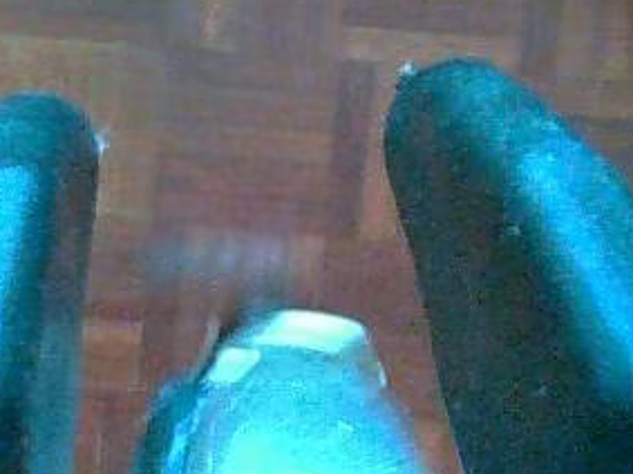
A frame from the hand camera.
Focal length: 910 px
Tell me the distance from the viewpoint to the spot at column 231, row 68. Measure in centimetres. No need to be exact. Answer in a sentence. Seen from the camera, the spot at column 231, row 68 lies at a depth of 67 cm.
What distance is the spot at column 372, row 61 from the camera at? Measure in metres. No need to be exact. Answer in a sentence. In this image, the depth of the spot at column 372, row 61 is roughly 0.68 m.
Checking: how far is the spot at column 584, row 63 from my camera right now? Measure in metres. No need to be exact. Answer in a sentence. From where the picture was taken, the spot at column 584, row 63 is about 0.70 m away.
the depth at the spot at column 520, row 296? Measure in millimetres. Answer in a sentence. Measured from the camera, the spot at column 520, row 296 is 69 mm away.
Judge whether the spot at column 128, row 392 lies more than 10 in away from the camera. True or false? true
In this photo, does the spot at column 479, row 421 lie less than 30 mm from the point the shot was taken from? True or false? false
